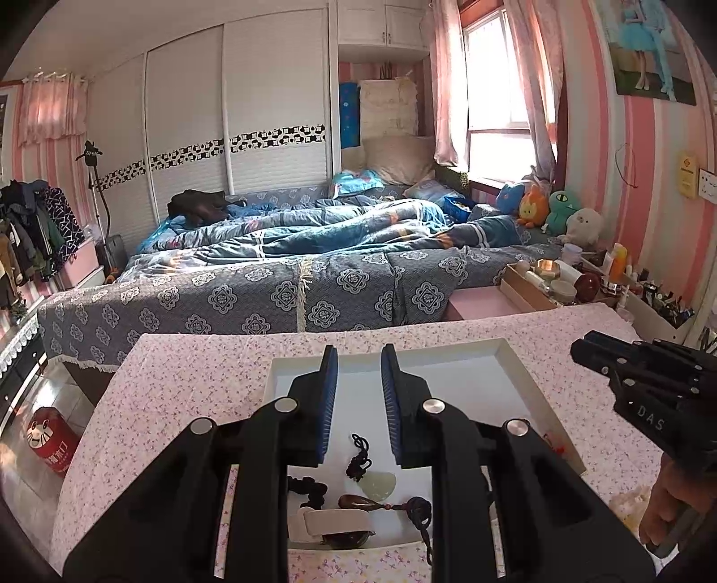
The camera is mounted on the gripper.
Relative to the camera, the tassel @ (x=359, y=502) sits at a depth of 8 inches.
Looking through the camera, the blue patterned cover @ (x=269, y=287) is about 27 inches away.
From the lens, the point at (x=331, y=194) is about 88 inches away.
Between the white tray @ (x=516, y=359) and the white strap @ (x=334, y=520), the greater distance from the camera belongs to the white tray.
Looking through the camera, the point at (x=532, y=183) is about 46 inches away.
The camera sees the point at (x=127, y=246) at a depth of 94 inches.
